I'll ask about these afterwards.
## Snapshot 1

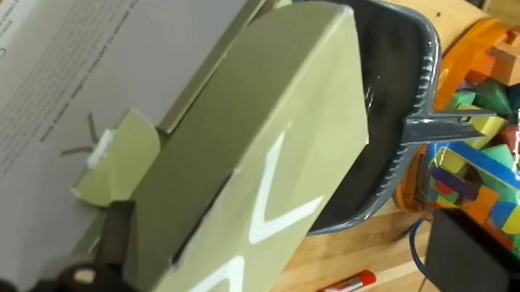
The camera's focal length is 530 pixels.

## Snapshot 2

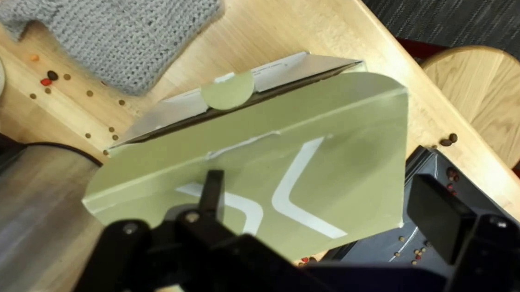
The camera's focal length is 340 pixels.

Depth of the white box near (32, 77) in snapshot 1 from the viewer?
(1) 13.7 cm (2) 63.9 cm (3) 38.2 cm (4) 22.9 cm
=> (4)
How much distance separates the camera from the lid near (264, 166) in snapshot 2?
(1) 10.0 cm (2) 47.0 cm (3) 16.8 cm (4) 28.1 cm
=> (3)
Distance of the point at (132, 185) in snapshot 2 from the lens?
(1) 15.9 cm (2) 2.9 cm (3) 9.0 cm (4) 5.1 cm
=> (1)
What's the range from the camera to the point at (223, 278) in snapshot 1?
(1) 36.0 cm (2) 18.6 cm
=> (2)
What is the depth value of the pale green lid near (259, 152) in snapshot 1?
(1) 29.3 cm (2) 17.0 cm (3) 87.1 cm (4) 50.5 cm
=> (2)
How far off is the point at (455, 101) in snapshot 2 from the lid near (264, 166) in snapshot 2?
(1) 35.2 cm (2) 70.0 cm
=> (2)
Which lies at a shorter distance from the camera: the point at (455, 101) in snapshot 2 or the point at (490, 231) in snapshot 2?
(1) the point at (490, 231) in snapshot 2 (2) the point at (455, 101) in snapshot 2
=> (1)
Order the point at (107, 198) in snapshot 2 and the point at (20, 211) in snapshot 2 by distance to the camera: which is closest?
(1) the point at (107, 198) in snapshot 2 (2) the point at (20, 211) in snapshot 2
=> (1)
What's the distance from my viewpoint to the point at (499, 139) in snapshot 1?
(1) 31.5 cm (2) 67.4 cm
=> (2)
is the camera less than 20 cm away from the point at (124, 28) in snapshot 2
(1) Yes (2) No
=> (2)
